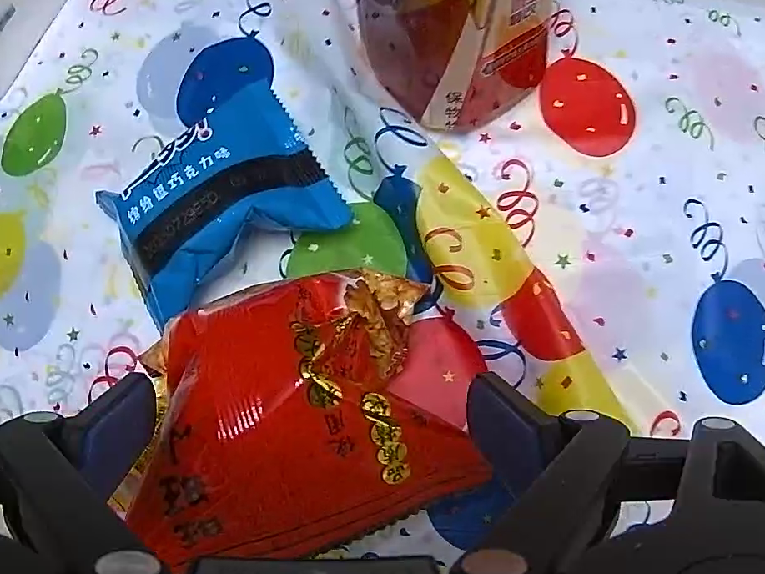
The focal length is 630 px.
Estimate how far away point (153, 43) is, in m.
0.28
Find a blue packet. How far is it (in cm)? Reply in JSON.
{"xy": [242, 169], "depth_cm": 21.1}
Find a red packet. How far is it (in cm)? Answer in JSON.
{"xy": [288, 451], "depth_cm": 14.6}
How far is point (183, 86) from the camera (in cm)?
26.7
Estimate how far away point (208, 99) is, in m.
0.26
